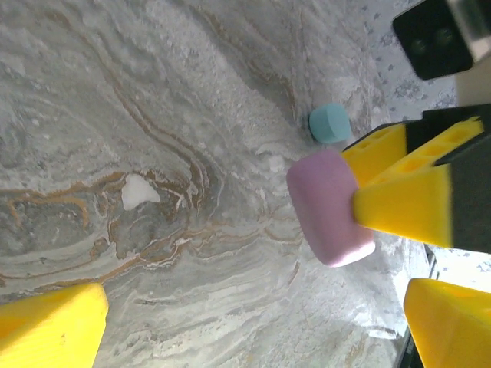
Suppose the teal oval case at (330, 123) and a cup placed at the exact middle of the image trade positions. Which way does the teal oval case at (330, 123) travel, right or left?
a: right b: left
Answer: b
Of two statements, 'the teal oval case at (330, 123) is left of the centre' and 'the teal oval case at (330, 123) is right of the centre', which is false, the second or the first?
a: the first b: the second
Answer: a
